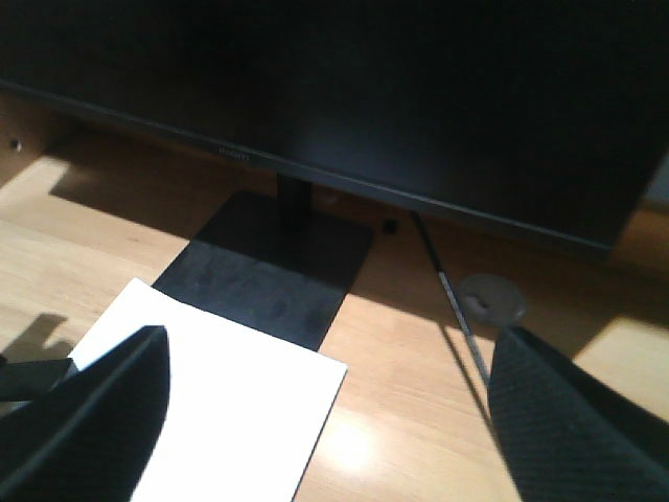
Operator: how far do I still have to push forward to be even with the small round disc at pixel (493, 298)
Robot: 0.344 m or so.
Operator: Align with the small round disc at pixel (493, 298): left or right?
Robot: right
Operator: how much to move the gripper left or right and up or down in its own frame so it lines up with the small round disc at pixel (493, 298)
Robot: The gripper should go 0.162 m to the right and 0.169 m down.
